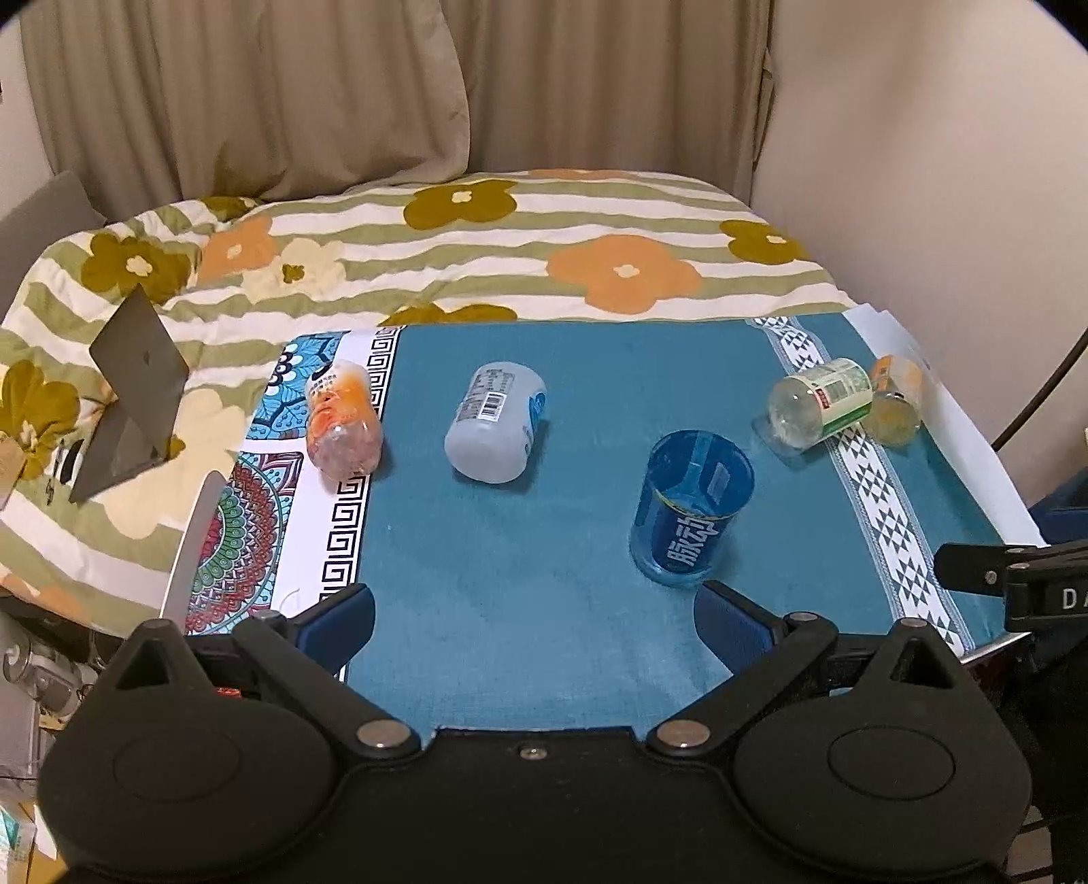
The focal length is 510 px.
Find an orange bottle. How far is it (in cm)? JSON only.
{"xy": [341, 429], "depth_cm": 34.3}
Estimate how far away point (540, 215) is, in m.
1.032
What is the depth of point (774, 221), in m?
1.278
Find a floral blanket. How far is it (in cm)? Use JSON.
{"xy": [545, 239], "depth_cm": 97.9}
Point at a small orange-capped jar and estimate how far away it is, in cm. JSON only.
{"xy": [895, 402], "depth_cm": 37.3}
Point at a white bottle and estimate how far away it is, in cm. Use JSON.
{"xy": [495, 422], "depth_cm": 34.1}
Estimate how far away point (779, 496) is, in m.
0.376
